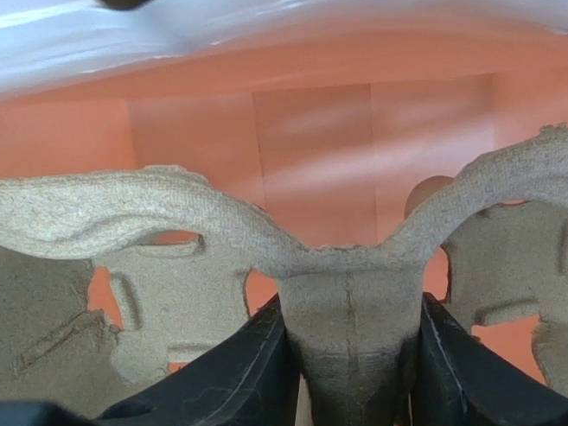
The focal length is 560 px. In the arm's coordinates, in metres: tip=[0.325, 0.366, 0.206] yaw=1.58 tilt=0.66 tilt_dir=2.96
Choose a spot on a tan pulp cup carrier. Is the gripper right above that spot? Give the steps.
Tan pulp cup carrier: at (352, 302)
Going straight down, the gripper lands at: (350, 299)
Gap right in the picture ~ -0.005 m
Gap up in the picture ~ 0.014 m
Picture right, in the arm's axes = (cos(yaw), sin(yaw)) = (cos(1.58), sin(1.58)) = (-0.009, 1.000)
Picture up, in the arm's axes = (-sin(yaw), cos(yaw)) = (-1.000, -0.009)
Move = gap right * picture right + gap up * picture up = -0.005 * (-0.009, 1.000) + 0.014 * (-1.000, -0.009) = (-0.014, -0.005) m
Goal = tip + move = (0.325, 0.366) + (-0.014, -0.005) = (0.311, 0.361) m
Length of the move = sqrt((-0.014)**2 + (-0.005)**2) = 0.015 m
Lined up (within 0.02 m)? 0.015 < 0.02, so yes
